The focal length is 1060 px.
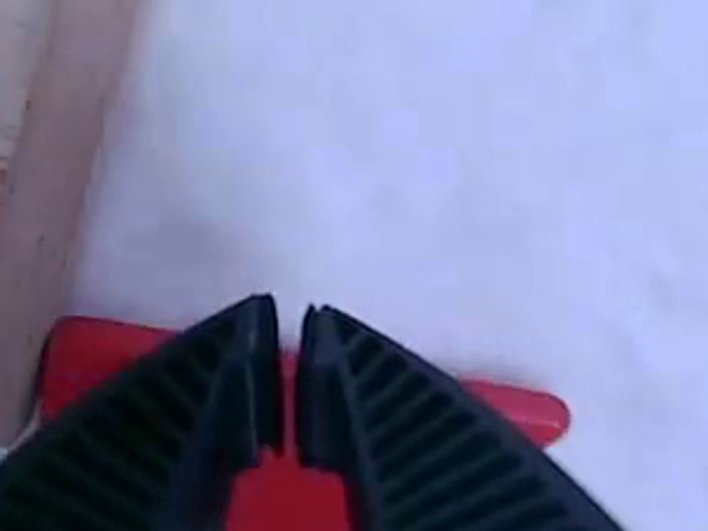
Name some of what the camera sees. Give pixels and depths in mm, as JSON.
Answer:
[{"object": "red triangle", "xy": [272, 508], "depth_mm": 143}]

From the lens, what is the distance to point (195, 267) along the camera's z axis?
142 mm

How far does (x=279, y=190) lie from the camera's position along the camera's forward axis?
0.452 ft

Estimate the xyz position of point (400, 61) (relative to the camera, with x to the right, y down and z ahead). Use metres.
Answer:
(0.006, -0.025, 0.131)

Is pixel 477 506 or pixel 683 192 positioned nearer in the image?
pixel 477 506

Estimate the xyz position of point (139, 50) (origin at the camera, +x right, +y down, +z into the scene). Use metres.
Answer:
(-0.027, -0.027, 0.132)

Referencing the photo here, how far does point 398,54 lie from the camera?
0.428 feet

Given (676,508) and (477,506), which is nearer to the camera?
(477,506)

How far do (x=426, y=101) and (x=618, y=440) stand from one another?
0.175 ft

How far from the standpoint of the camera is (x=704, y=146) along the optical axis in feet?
0.44

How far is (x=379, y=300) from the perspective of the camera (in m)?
0.14

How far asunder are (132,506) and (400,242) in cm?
5.6

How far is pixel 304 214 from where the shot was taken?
0.14 metres

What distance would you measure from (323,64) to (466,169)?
2.3 cm

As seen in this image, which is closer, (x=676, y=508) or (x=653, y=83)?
(x=653, y=83)

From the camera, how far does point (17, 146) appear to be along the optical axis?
5.02 inches

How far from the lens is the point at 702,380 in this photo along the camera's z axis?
5.69 inches

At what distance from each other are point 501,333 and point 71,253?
0.188ft
